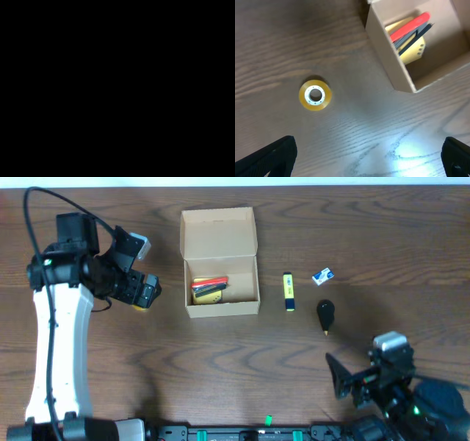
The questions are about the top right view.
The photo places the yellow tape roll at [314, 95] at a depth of 30.9 cm.
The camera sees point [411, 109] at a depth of 31.3 cm.
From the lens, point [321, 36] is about 30.8 cm away.
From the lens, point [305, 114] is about 31.2 cm away.
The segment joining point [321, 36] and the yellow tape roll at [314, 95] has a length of 11.2 cm.
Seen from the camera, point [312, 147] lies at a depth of 31.4 cm.
